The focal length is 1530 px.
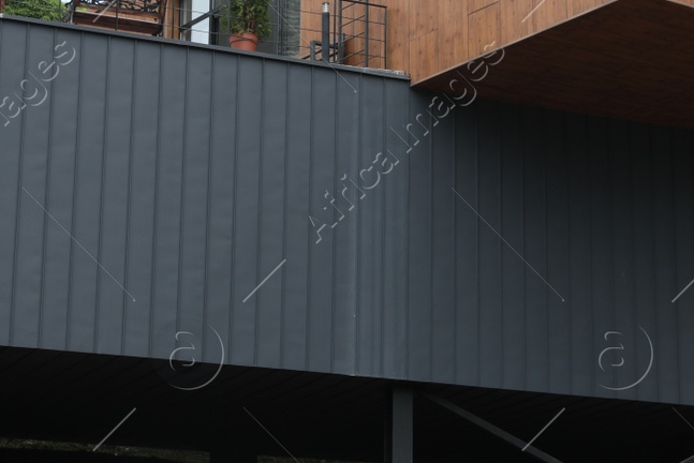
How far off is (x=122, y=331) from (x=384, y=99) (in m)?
3.55

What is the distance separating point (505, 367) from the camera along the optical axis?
49.0 ft

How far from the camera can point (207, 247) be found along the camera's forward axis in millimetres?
13758

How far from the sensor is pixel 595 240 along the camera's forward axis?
15608mm

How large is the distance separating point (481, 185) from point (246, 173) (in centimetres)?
251

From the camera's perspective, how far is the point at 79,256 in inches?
520

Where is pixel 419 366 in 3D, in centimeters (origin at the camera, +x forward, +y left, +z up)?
(1456, -69, -127)

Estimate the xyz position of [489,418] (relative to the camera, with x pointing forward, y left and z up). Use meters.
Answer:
(16.39, -1.52, -1.98)

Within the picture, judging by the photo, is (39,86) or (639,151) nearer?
(39,86)

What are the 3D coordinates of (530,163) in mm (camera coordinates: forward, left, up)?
(15422, -1854, 689)

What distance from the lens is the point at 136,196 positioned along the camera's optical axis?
1356 cm

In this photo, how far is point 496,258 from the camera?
15078mm

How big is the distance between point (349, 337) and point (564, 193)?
113 inches

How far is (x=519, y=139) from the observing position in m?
15.4

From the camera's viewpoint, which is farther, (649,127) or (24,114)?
(649,127)

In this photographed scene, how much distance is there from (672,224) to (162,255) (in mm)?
5634

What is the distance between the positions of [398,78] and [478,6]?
3.74 feet

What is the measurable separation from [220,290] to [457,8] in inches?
142

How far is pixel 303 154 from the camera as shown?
1441cm

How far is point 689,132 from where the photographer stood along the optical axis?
16343 mm
